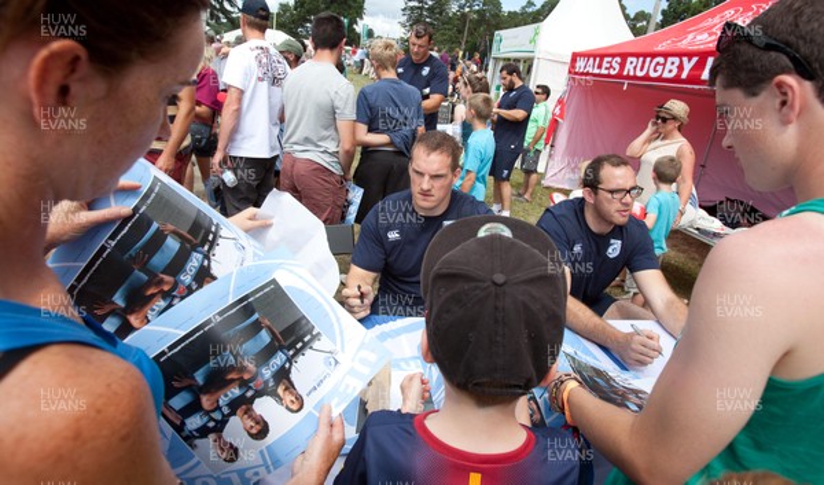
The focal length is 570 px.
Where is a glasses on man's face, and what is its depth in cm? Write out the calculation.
Location: (762, 44)
Opposite edges: (721, 29), (815, 74)
Span in pixels = √((815 − 721)² + (74 − 29)²) = 104 px
Physical span ≈ 16.6 cm
Distance = focal length × physical span ÷ span in pixels = 570 × 16.6 ÷ 104 = 91.0 cm
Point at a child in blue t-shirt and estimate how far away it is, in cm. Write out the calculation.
Location: (662, 208)
Opposite edges: (643, 305), (670, 155)
Span in pixels = √((670 − 643)² + (305 − 155)²) = 152 px
Physical span ≈ 87.0 cm
Distance = focal length × physical span ÷ span in pixels = 570 × 87.0 ÷ 152 = 326.2 cm
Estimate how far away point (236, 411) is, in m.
0.972
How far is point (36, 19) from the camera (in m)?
0.600
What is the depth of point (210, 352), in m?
0.955
